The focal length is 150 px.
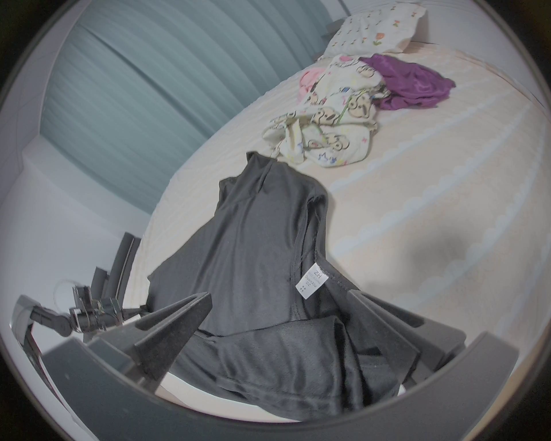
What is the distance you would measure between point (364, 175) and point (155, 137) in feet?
6.248

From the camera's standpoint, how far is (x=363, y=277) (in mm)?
124

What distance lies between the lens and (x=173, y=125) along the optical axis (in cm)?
114.6

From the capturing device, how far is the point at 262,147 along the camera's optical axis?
37.5cm

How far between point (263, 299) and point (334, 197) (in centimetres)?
15.5

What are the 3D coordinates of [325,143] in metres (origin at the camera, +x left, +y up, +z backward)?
(-0.077, 0.119, -0.208)

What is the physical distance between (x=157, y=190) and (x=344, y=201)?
237.7cm

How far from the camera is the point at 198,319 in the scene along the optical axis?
0.071 metres

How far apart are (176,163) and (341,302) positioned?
1.982 metres

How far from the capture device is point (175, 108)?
1023 mm

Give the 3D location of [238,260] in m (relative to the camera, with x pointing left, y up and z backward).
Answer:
(0.055, -0.061, -0.219)

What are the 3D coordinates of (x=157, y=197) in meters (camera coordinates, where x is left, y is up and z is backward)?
(1.741, 0.338, -1.831)

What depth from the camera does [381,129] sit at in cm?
18.7

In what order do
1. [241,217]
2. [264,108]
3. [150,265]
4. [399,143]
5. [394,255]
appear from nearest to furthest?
[394,255], [399,143], [241,217], [150,265], [264,108]

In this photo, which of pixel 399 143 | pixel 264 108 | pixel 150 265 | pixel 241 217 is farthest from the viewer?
pixel 264 108

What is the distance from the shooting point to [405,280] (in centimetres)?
10.0

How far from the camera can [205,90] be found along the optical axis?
969 mm

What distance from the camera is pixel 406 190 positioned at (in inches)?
5.20

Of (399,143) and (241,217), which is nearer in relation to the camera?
(399,143)

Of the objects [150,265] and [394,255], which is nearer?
[394,255]

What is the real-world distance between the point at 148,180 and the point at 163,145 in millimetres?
621

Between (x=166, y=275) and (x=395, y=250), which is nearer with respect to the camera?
(x=395, y=250)

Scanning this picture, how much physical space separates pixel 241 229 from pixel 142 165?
2072 mm
